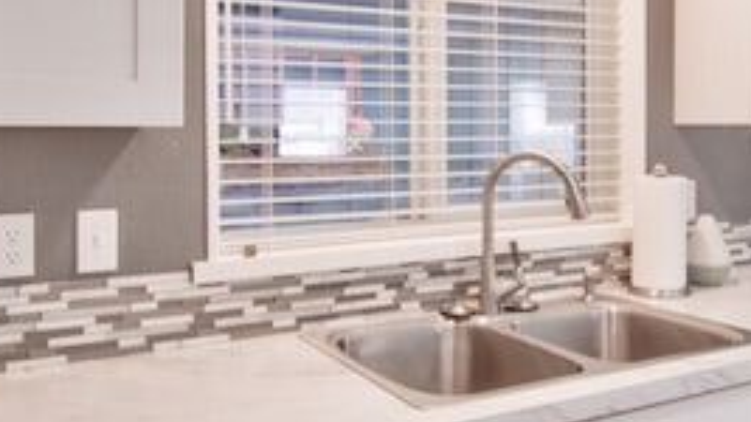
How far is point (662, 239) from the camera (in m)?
2.184
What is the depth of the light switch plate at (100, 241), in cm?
163.5
